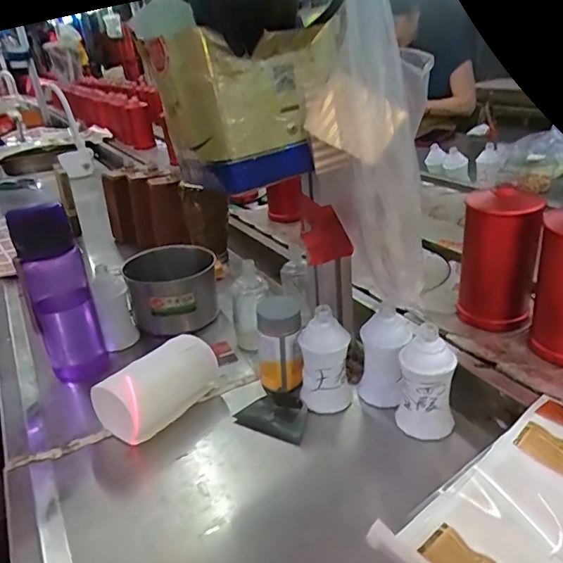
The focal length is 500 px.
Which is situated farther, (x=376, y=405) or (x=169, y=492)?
(x=376, y=405)

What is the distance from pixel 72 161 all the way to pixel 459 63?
1.392 metres

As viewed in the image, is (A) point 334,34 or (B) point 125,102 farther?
(B) point 125,102

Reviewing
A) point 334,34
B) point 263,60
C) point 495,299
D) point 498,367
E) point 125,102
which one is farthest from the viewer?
point 125,102

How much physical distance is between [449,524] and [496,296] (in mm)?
347

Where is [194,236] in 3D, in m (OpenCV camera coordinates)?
(-0.156, -0.081, 0.890)

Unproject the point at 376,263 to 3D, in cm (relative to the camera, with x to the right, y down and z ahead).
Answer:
(9.0, -1.7, 47.3)

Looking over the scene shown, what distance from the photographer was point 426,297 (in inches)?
28.85

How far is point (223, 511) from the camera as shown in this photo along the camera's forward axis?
0.450m

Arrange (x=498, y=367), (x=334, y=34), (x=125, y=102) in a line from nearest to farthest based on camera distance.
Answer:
1. (x=334, y=34)
2. (x=498, y=367)
3. (x=125, y=102)

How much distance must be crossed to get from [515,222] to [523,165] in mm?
734

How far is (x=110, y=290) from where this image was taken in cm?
65.7

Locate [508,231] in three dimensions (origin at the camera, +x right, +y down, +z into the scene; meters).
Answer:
(0.268, -0.059, 0.587)

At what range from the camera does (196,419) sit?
0.574 metres

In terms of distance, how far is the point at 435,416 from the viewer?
1.660 feet

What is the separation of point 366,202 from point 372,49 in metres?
0.130

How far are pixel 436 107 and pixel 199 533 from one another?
1.882 m

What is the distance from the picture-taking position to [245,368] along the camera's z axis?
64.8 centimetres

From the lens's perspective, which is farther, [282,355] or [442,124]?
[442,124]

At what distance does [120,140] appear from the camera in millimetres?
1946

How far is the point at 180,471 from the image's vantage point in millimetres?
501

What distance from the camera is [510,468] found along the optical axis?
388mm

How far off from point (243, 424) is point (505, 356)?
31.4cm
